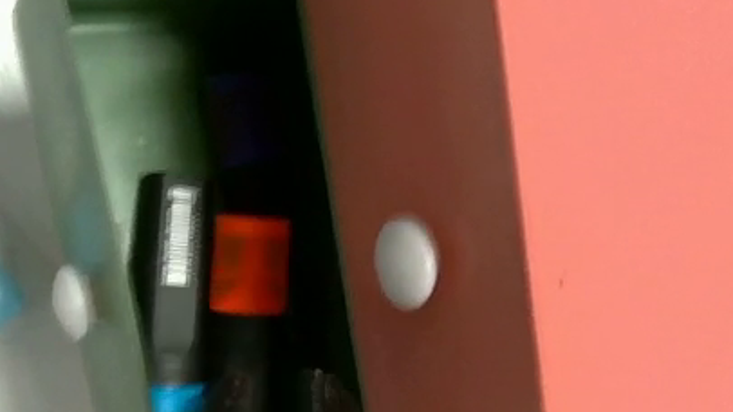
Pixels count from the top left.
the orange-capped marker offset left or right of the jaws ... 1.5 cm to the left
the drawer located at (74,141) z-depth ... 18.6 cm
the orange-capped marker z-depth ... 24.2 cm
the drawer side relative to gripper (left/right) ... left
